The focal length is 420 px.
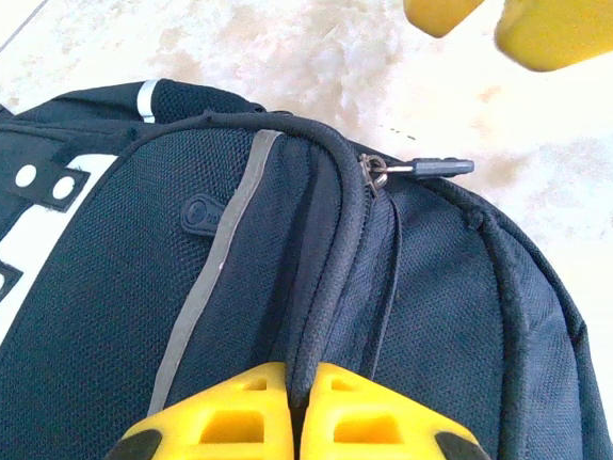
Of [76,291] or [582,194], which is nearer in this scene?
[76,291]

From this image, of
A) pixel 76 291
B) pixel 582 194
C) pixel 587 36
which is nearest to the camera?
pixel 587 36

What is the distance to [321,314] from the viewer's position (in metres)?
0.082

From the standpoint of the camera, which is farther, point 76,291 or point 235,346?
point 76,291

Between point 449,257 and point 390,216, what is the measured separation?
19 mm

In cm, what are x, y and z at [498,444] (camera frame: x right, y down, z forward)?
(4.3, 4.8, 9.4)

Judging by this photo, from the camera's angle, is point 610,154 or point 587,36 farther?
point 610,154

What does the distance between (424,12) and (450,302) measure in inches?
3.66

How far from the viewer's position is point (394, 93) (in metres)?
0.328

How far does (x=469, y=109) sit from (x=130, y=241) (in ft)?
0.857

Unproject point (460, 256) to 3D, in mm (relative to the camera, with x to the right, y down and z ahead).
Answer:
(40, 7, 112)

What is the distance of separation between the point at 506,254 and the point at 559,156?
0.680ft

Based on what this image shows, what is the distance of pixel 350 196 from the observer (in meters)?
0.097

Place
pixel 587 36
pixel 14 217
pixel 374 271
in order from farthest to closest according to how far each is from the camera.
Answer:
pixel 14 217, pixel 374 271, pixel 587 36

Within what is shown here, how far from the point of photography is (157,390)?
0.113 metres

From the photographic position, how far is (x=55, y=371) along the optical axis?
0.130m

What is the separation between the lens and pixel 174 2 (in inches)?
17.69

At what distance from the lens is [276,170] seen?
0.392 ft

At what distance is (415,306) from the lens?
10.5cm

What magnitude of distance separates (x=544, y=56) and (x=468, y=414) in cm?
7.9

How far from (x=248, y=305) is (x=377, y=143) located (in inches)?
8.94

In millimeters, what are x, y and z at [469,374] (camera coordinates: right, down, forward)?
(39, 34, 100)

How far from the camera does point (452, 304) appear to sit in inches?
4.16
